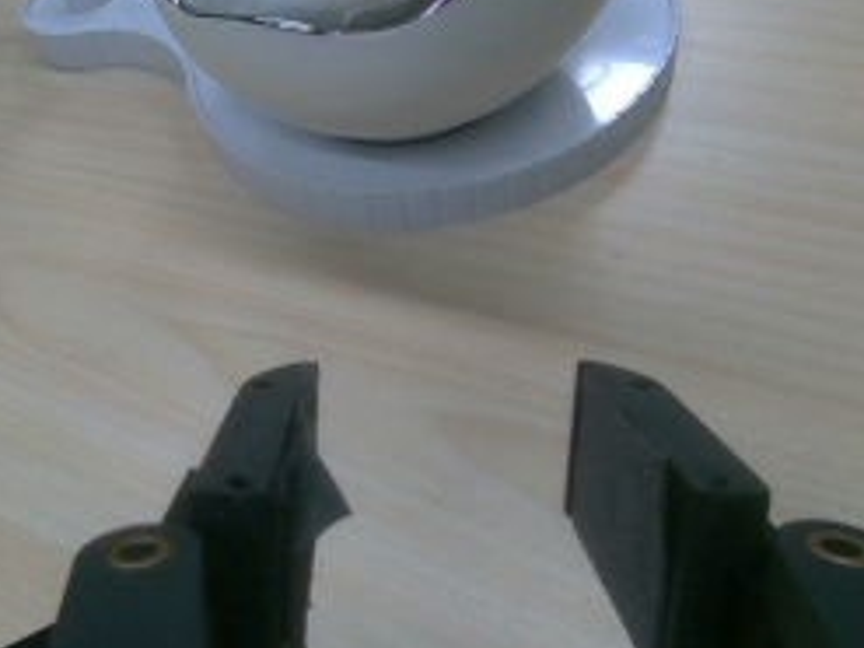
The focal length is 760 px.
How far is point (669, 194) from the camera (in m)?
0.219
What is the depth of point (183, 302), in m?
0.226
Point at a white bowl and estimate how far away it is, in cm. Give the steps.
Location: (400, 82)
Edge pixels: (194, 56), (578, 40)
Apparent size = sqrt((578 - 194)^2 + (56 - 40)^2) = 384 px
Real size ≈ 9.9 cm
Distance from the camera = focal length * real size / apparent size = 760 * 9.9 / 384 = 19.6 cm
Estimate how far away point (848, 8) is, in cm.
25.2
